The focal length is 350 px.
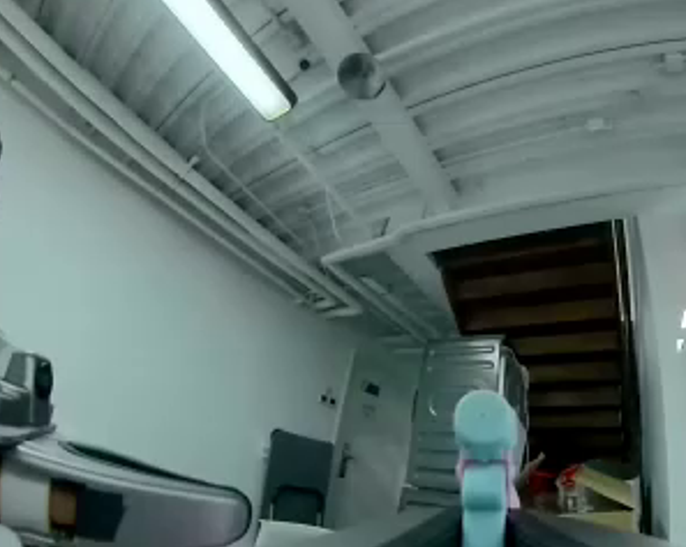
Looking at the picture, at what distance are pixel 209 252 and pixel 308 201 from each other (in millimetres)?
852

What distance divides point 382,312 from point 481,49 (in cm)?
228.9

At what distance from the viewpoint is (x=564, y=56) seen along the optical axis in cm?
125.2

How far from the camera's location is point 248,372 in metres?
2.81

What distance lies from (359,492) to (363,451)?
423 mm

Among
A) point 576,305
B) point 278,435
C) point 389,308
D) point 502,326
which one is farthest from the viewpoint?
point 389,308

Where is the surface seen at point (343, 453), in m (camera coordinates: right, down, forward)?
(-0.088, 1.700, 3.174)

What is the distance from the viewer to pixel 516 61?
4.512ft

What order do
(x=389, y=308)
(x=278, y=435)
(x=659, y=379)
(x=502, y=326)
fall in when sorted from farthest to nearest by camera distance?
(x=389, y=308) → (x=278, y=435) → (x=502, y=326) → (x=659, y=379)

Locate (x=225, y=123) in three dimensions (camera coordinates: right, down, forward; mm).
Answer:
(-762, -925, 2281)

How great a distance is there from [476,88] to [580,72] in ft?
1.62

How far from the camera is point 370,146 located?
2.12m

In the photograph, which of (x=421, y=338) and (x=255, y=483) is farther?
(x=421, y=338)

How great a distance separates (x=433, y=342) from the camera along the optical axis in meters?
1.94

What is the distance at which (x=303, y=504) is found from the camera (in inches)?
100.91

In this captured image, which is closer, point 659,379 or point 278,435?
point 659,379

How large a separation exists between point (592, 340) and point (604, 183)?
122.4cm

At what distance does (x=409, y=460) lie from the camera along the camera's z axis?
163.7 cm

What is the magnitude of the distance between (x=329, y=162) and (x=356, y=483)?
286.7 cm

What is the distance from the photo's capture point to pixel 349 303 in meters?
3.15

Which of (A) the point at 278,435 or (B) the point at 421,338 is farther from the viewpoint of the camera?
(B) the point at 421,338

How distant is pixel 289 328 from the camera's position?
320.6cm

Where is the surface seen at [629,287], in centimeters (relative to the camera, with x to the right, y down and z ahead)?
(204.0, 2.0, 196.7)
